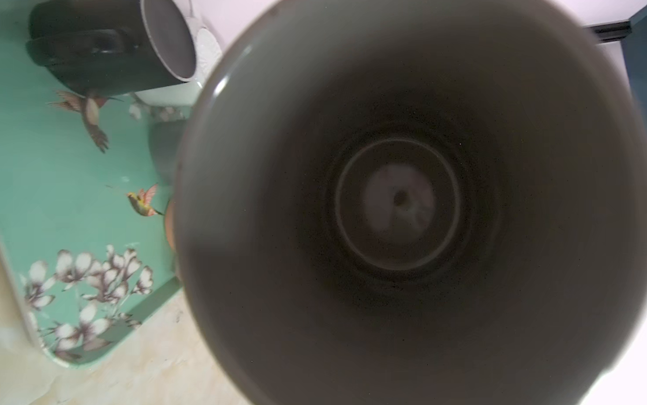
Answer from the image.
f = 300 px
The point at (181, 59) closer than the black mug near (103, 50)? Nope.
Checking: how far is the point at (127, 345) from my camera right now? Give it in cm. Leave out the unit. 33.7
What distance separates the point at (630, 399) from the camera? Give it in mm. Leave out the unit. 589
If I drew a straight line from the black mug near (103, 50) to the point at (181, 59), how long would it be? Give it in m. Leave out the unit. 0.071
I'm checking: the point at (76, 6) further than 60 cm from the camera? Nope.
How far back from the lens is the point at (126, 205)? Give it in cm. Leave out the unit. 34.9
